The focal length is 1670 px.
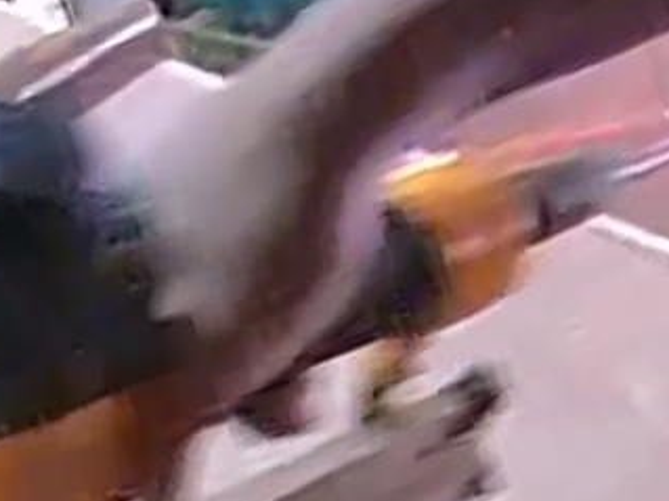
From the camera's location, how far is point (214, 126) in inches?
41.07

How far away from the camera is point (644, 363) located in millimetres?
785

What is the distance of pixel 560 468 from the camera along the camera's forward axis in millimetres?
700

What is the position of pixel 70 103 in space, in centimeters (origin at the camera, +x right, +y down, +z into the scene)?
(-15.2, -8.5, 96.2)

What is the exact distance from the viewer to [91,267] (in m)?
0.387

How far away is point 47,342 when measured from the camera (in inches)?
14.92

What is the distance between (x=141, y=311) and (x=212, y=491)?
0.117m

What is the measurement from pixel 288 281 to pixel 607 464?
1.100 ft

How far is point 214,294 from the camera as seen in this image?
40.0cm

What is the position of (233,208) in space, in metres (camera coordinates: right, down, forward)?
(-0.063, -0.026, 1.052)

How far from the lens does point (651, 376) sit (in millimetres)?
775

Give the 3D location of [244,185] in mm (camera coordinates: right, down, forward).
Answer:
(-57, -41, 1056)

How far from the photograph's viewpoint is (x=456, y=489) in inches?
23.01

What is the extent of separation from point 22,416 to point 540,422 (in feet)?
1.277

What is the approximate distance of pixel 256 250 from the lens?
16.03 inches
